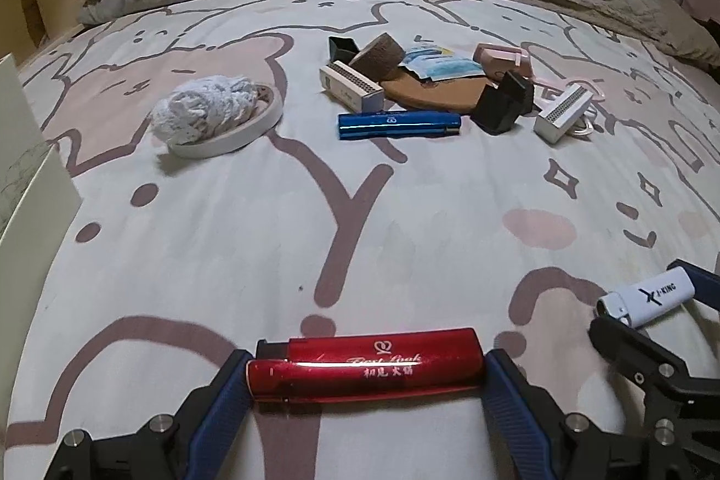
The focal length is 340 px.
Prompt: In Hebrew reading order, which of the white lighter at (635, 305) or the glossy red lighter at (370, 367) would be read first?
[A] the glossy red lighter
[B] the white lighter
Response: [B] the white lighter

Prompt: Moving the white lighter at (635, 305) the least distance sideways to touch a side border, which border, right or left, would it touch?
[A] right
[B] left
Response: [A] right

